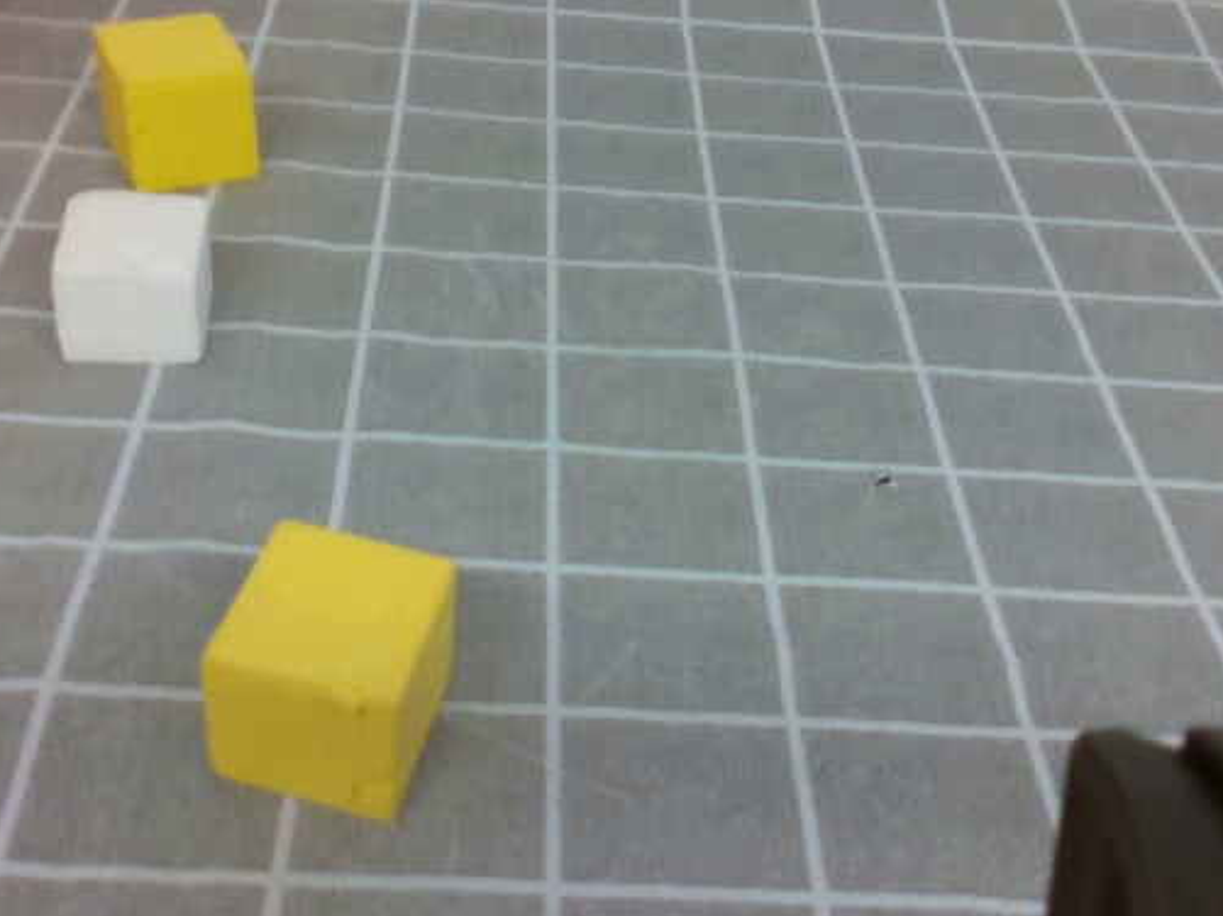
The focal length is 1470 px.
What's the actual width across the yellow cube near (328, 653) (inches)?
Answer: 1.7in
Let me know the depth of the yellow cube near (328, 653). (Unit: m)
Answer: 0.251m
